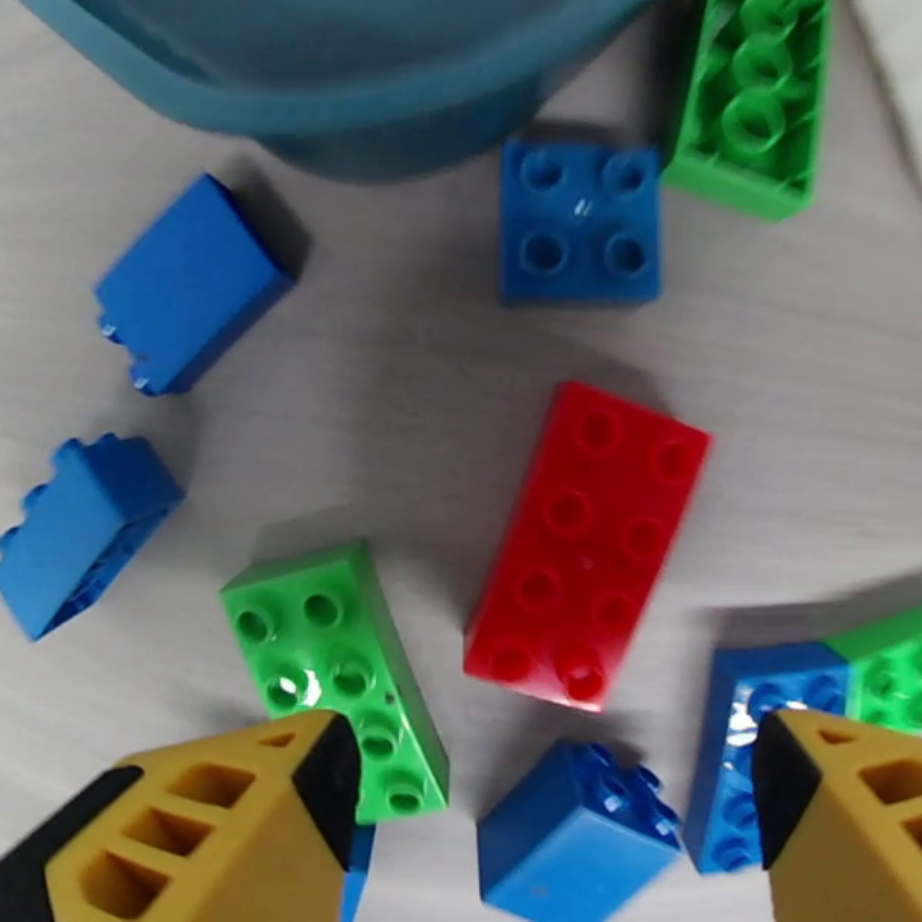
Which of the red brick seen at (587, 545) and the dark teal tub seen at (349, 68) is the more distant one from the gripper's fingertips?
The dark teal tub

Looking through the camera, how would the blue brick seen at (578, 834) have to move, left/right, up/down and forward/back, to end up at the red brick seen at (587, 545)?
Right 1mm / up 62mm / forward 6mm

